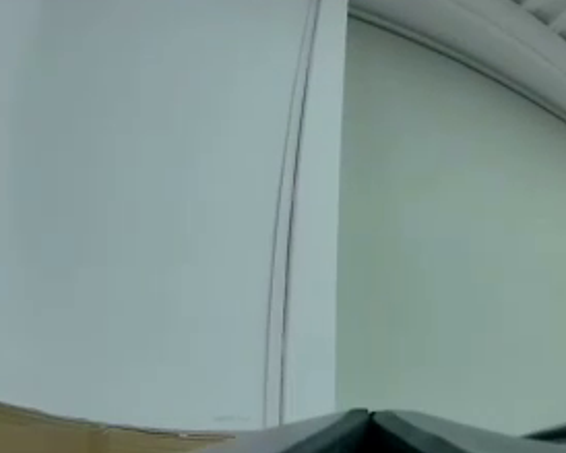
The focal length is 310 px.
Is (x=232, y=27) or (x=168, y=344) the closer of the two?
(x=168, y=344)

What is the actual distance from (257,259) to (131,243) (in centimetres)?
24.7

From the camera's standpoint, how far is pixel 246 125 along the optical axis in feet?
2.491

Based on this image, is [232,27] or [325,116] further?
[232,27]

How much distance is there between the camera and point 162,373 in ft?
1.721

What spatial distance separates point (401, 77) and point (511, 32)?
867 millimetres

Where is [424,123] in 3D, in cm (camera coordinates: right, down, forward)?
(54.9, -43.4, 114.9)

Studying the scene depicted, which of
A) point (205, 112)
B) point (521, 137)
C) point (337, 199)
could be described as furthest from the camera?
point (521, 137)

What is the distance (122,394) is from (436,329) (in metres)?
0.809

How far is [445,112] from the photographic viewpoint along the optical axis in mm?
1210

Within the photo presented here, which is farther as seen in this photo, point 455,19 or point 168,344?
point 455,19

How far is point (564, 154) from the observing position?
1.369 m

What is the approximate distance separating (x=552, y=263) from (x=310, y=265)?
1168 mm

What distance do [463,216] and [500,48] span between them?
1174 mm

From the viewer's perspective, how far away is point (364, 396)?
712 mm

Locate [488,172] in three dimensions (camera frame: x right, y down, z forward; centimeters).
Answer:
(84.9, -25.1, 112.4)

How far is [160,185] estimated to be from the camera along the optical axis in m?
0.664

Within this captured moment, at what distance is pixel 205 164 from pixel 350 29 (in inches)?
42.10

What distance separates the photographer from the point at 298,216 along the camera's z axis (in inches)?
25.71

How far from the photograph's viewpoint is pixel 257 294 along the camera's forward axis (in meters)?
0.605

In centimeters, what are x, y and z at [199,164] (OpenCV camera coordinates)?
(-18.3, -13.5, 69.8)

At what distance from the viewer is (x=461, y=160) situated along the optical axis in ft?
3.653

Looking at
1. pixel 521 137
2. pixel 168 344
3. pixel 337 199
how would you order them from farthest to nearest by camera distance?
pixel 521 137 > pixel 337 199 > pixel 168 344
